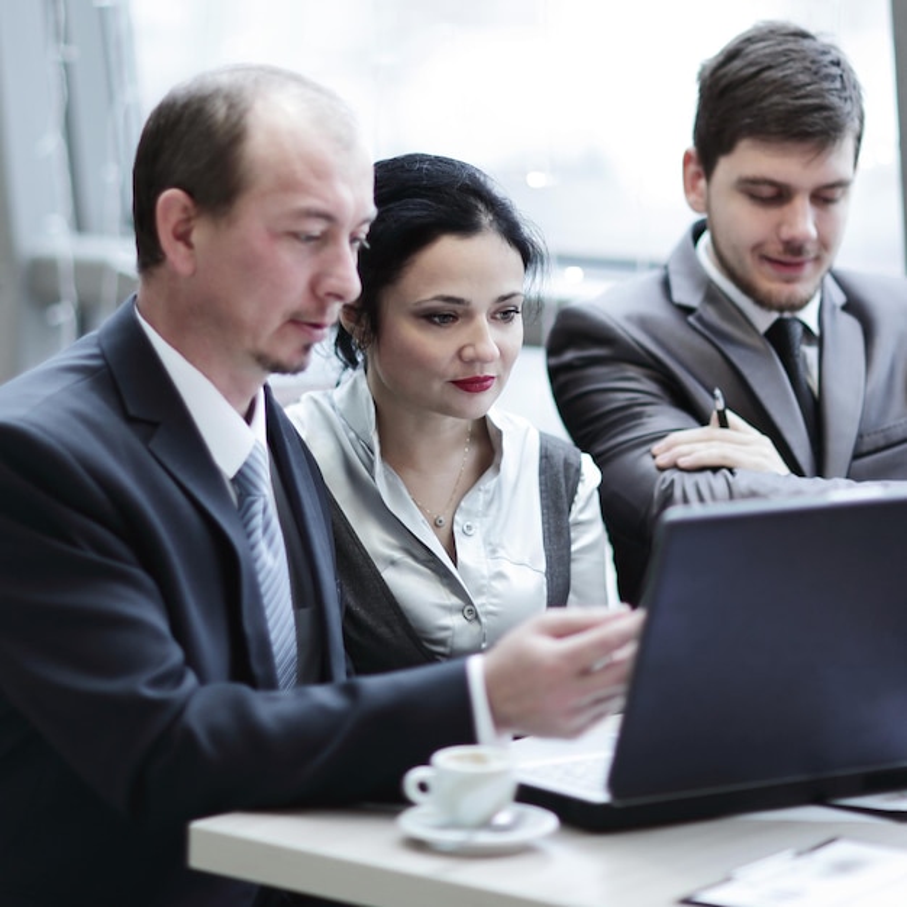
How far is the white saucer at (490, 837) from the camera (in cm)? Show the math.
Edges: (399, 831), (558, 828)
Physical size ≈ 12.6 cm
Apparent size = √((558 − 399)² + (831 − 828)²) = 159 px
Focal length ≈ 3690 px
Depth = focal length × physical size ÷ apparent size = 3690 × 12.6 ÷ 159 = 292.4 cm
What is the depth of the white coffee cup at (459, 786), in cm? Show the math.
Edges: (402, 786), (515, 786)
Physical size ≈ 9.0 cm
Apparent size = 515 − 402 = 113 px
Depth = focal length × physical size ÷ apparent size = 3690 × 9.0 ÷ 113 = 293.9 cm
